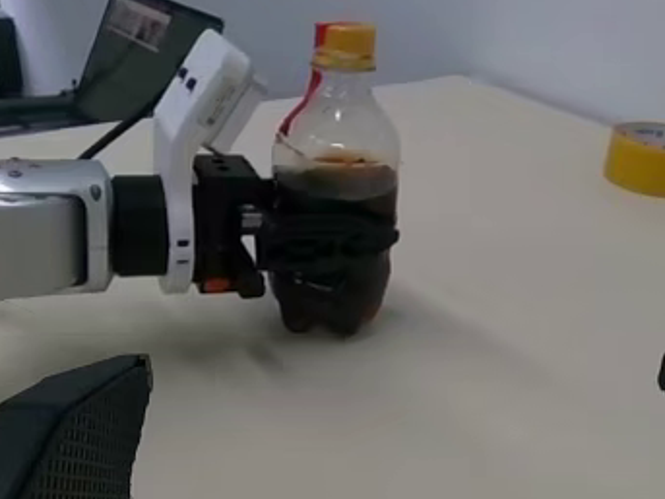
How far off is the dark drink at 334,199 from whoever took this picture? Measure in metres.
~0.368 metres
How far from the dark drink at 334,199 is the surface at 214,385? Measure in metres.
~0.107 metres
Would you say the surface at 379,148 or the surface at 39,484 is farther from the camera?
the surface at 379,148
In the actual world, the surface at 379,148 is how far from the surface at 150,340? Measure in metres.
~0.154 metres
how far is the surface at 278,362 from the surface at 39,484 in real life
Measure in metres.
~0.323 metres
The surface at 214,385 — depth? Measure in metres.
~0.368 metres
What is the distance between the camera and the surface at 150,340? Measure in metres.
~0.397 metres
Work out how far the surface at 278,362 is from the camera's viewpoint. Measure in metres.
~0.387 metres
